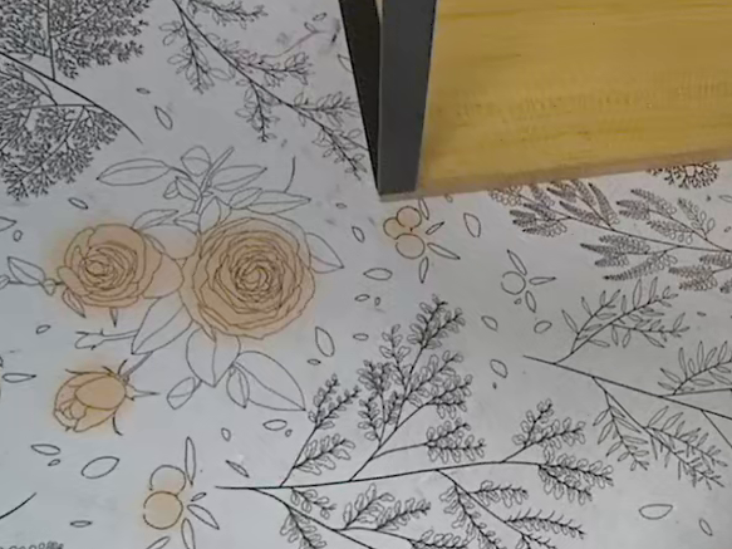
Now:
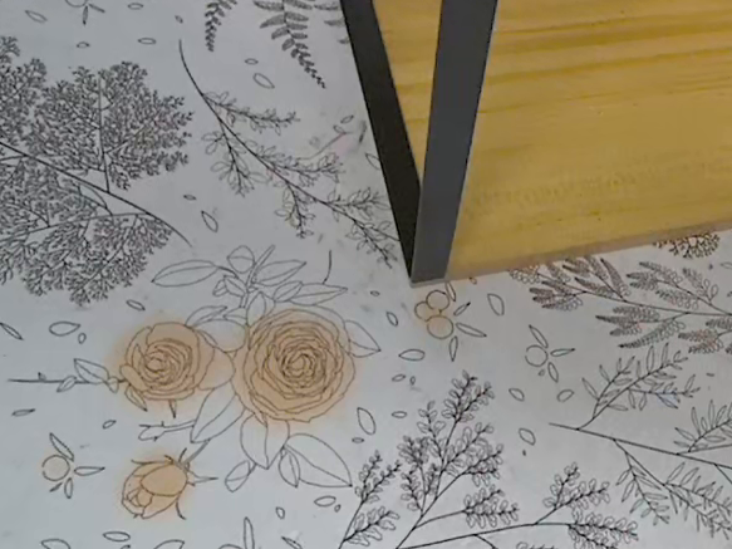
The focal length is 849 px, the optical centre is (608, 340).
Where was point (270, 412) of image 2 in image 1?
[220, 326]
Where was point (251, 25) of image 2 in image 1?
out of view
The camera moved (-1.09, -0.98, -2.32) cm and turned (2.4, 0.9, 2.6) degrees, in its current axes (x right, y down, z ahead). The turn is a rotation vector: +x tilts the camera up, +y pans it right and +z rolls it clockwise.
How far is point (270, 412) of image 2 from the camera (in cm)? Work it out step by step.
Match in image 1: (220, 326)
Lens distortion: small
Without the rotation = (220, 326) rotated by (-2.4, -0.9, -2.6) degrees = (204, 380)
Parallax in x = 204 - 270 = -66 px
Pixels from centre = 204 - 608 = -404 px
Depth = (focal length * move right - pixels from centre * move ahead) / parallax = (849 * (-1.09) - (-404) * (-2.32)) / (-66) = (-925.41 - 937.28) / (-66) = -1862.69 / (-66) = 28.2 cm
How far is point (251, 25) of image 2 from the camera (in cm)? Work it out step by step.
Match in image 1: out of view, so can't triangulate
Depth ~ 32.7 cm
